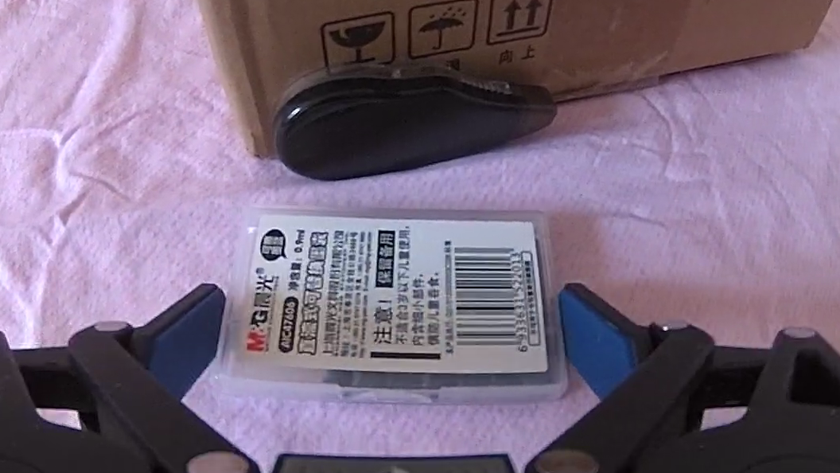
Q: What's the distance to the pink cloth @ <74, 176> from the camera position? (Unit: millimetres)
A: 185 mm or so.
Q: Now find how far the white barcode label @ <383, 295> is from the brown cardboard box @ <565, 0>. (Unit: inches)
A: About 3.9 in apart.
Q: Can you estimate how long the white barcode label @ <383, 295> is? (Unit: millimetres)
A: Around 78 mm long.
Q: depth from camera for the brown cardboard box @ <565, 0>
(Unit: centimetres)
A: That's 16.8 cm.
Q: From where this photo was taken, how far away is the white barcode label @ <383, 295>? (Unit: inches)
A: Looks like 5.9 in.
